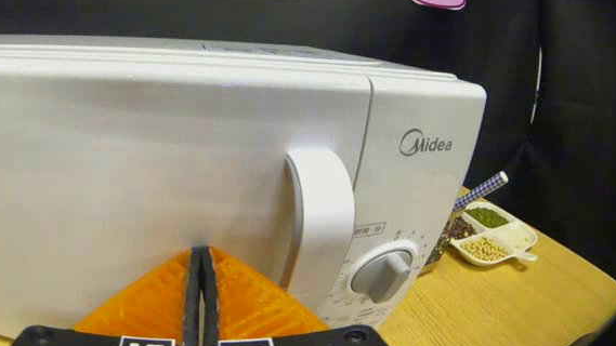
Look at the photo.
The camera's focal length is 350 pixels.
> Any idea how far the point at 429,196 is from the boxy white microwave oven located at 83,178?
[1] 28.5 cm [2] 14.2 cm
2
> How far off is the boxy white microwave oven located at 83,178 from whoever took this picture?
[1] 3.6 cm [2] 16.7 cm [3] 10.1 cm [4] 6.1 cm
3
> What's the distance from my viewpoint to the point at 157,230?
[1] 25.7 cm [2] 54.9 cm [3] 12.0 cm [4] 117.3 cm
3
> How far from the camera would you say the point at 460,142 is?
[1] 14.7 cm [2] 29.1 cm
1
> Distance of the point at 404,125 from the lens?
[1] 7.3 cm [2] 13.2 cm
2
